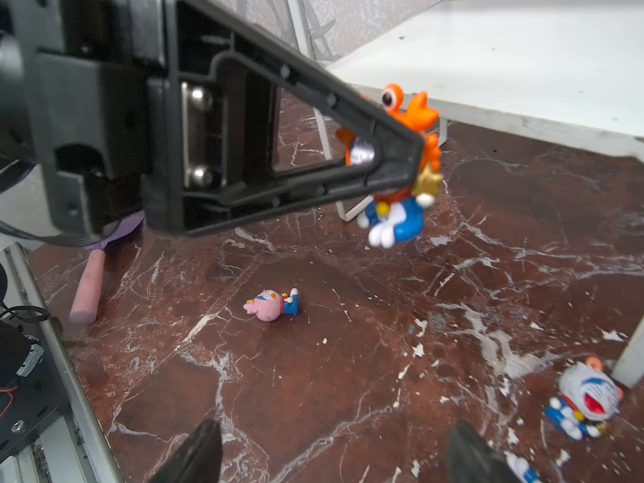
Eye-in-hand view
the small orange crab-costume plastic figurine near (391,215) position wrt fingertips = right by 25 mm; up by 42 mm; forward by 54 mm
the pink figurine near (271,304) z distance from camera = 314 mm
the pink figurine near (271,304) left/right of gripper = left
